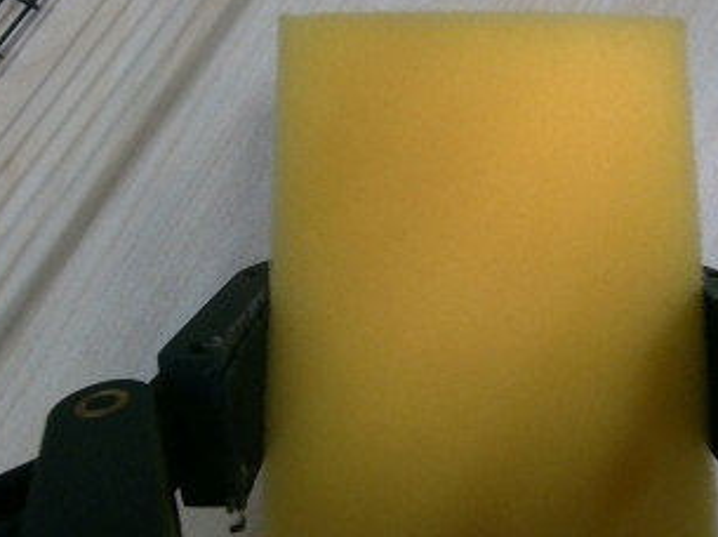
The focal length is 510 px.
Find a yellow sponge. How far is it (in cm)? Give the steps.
Position in the image: (488, 385)
Edges: (274, 275), (697, 275)
Apparent size = 697 - 274 = 423 px
Real size: about 6.6 cm
Distance = focal length * real size / apparent size = 510 * 6.6 / 423 = 8.0 cm
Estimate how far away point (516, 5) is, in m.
0.12
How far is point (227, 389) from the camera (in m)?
0.07
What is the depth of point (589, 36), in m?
0.08
